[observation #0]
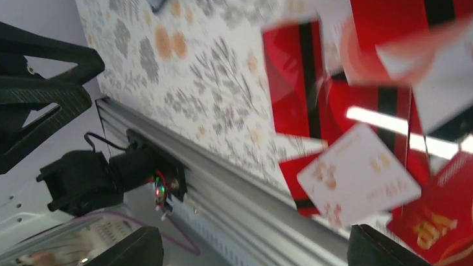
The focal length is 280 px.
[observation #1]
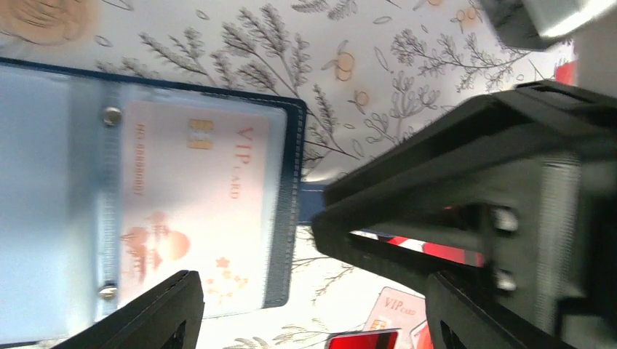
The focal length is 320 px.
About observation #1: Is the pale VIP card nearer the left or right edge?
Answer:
left
